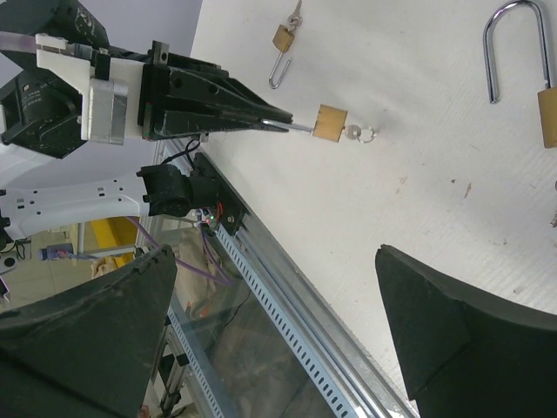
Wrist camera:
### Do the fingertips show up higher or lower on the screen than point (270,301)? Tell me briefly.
In the camera image, the fingertips appear higher than point (270,301).

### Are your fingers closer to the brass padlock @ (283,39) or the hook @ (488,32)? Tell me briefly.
The hook.

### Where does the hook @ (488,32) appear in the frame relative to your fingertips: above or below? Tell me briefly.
The hook @ (488,32) appears above the fingertips in the frame.

